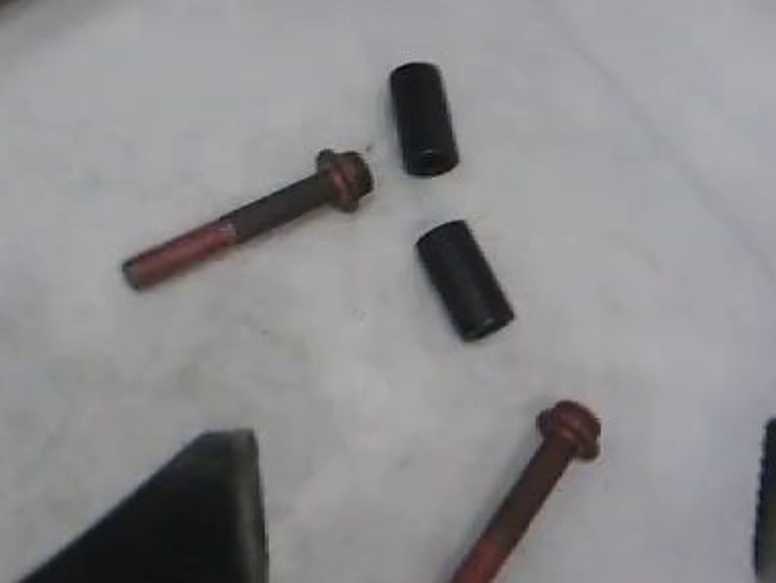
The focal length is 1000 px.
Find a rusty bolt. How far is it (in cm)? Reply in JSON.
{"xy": [341, 180], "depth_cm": 27.9}
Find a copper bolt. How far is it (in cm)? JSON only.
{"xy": [571, 429], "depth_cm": 27.1}
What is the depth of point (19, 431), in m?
0.233
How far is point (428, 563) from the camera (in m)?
0.259
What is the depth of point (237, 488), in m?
0.107
